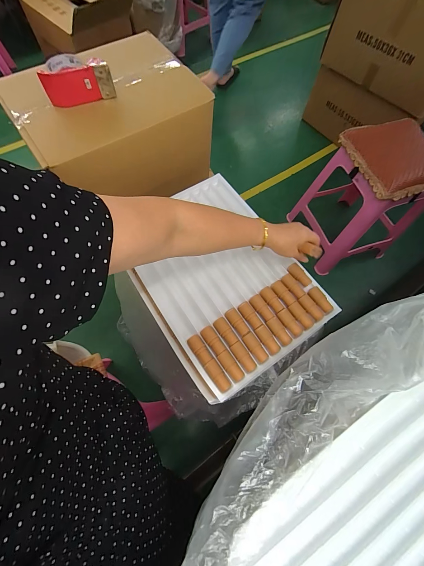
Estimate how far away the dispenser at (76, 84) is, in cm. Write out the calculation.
Edge pixels: (39, 81), (113, 81)
Actual size: about 17.2 cm
Apparent size = 113 - 39 = 74 px
Focal length: about 250 px
Distance = focal length * actual size / apparent size = 250 * 17.2 / 74 = 58.1 cm
